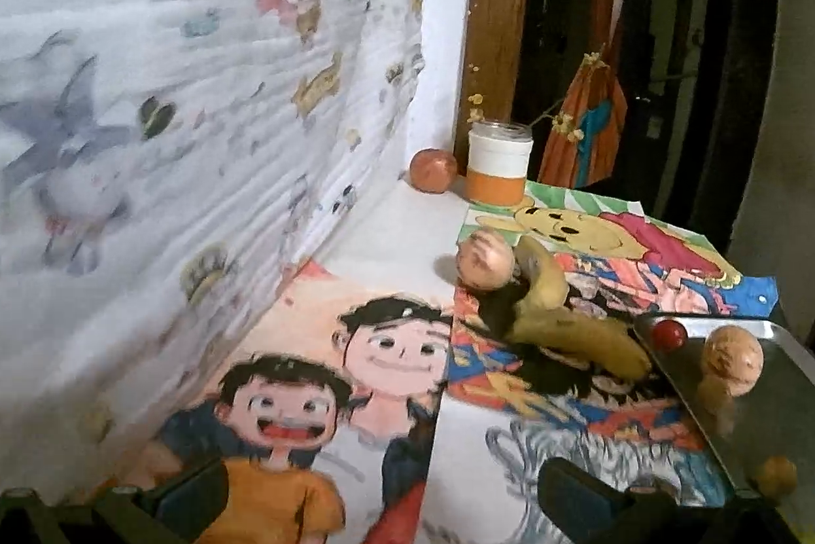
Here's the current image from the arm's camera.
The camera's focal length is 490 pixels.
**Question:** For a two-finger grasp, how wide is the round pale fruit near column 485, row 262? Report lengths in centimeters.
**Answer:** 5.0 cm

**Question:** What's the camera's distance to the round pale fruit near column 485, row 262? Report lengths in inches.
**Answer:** 15.1 in

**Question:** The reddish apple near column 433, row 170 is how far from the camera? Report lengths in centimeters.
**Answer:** 61.4 cm

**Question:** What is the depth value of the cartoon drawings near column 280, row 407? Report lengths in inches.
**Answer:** 10.5 in

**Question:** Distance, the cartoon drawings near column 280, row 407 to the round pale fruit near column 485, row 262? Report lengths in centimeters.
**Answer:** 20.9 cm

